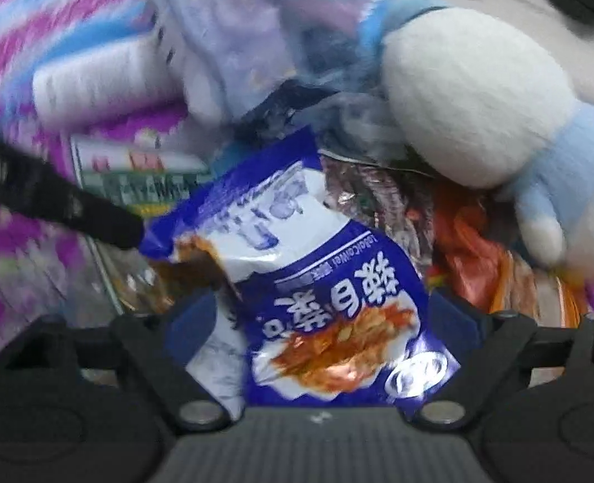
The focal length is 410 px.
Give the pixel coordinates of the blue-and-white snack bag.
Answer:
[317, 296]

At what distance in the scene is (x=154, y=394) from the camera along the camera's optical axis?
6.6cm

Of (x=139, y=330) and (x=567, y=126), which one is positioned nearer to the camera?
(x=139, y=330)

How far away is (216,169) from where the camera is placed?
271mm

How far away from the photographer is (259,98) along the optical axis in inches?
8.98

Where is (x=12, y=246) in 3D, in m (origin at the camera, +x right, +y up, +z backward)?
(-0.192, -0.009, -0.230)

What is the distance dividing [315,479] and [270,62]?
0.236 m

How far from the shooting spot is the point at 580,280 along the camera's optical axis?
8.58 inches

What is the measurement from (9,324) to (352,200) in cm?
22.7

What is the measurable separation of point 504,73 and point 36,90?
1.041 feet

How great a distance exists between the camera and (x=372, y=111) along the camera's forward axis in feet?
0.840

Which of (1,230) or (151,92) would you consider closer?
(1,230)

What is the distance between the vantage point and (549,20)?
0.340 m

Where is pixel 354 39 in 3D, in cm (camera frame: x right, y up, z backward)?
(4.3, 15.6, -28.9)

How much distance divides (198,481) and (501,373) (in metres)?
0.054

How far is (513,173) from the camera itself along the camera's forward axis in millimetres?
223

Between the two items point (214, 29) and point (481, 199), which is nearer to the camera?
point (214, 29)

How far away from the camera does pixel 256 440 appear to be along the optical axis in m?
0.054
